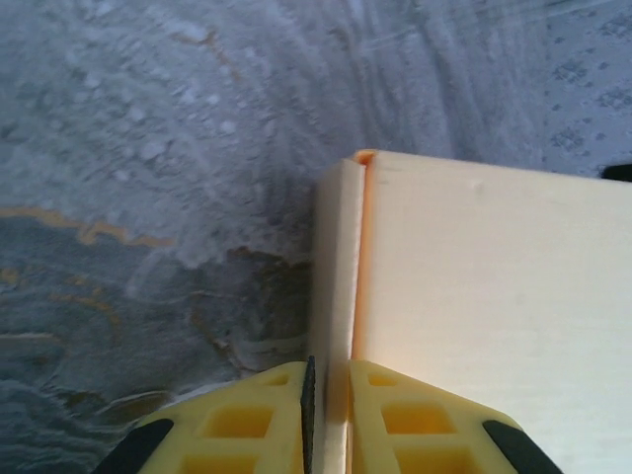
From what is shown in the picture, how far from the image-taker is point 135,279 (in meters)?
0.08

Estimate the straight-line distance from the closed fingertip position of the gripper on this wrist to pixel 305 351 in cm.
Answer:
3.8

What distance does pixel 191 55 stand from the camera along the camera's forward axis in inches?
3.56

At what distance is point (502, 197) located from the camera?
0.11 meters

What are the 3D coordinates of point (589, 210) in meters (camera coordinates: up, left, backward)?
(0.008, -0.080, -0.115)

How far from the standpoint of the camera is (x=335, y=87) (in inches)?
5.48

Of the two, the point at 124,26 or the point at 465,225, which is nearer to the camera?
the point at 124,26

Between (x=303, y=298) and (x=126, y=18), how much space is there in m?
0.09

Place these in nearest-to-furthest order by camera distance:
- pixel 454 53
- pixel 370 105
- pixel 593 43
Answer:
pixel 370 105, pixel 454 53, pixel 593 43

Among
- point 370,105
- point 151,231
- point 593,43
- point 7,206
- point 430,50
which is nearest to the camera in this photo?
point 7,206

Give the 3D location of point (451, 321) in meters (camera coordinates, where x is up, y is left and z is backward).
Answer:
(-0.022, -0.034, -0.101)

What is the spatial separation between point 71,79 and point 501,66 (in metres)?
0.38

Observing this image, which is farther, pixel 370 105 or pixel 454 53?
pixel 454 53

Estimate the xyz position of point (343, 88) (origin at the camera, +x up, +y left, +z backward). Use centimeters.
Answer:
(5.5, -0.8, -14.3)

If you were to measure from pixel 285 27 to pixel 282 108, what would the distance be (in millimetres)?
25

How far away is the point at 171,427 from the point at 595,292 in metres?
0.12

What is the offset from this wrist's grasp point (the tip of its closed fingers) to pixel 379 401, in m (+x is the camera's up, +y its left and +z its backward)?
(0.006, -0.009, 0.024)

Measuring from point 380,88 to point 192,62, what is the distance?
9.8 cm

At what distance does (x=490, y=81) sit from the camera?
1.066ft

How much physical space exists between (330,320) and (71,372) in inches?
2.09

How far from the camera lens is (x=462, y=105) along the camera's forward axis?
26.5 centimetres

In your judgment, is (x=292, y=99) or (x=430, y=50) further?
(x=430, y=50)

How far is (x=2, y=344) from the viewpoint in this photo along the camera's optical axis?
2.50 inches

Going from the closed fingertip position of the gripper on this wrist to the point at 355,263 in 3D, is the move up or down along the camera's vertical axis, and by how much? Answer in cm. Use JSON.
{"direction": "up", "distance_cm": 2.9}

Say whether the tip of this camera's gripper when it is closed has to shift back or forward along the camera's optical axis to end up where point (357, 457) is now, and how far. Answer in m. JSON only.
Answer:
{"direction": "back", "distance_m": 0.037}

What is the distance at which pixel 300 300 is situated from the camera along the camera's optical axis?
12.8 centimetres

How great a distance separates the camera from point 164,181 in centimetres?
8.6
